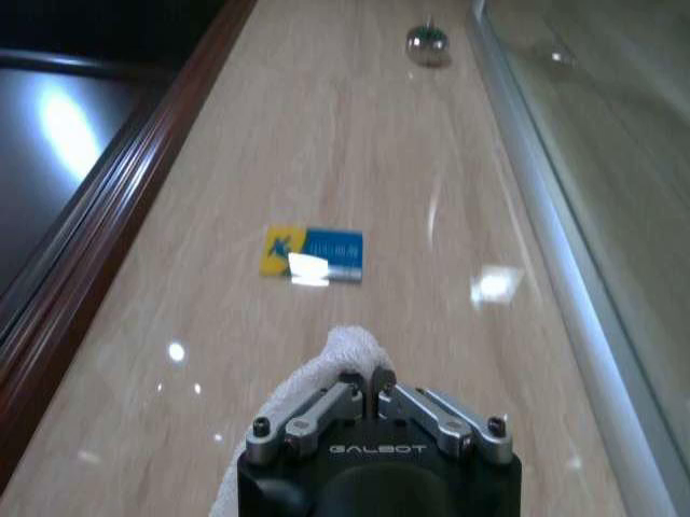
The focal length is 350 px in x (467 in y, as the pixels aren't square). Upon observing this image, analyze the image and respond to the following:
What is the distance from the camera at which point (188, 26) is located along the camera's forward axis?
846 millimetres

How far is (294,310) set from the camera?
1.222ft

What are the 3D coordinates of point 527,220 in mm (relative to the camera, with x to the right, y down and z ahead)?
(237, -45, 455)

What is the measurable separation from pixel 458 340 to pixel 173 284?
1.032ft

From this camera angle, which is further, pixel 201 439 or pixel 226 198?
pixel 226 198

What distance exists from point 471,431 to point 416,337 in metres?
0.23

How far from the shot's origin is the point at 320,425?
0.14 metres

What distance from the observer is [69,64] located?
2.718 ft

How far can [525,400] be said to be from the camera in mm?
326

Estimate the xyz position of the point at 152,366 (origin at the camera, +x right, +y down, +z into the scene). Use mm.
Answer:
(-189, 73, 334)

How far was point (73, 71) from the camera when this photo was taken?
816 millimetres

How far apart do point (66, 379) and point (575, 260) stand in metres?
0.51

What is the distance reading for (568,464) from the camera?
0.969 ft

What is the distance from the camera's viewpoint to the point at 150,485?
0.28 m

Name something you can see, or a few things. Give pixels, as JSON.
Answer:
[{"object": "towel", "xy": [347, 346]}]

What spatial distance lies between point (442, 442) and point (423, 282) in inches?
10.92

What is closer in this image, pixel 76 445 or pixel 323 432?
pixel 323 432

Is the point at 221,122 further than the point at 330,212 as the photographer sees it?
Yes
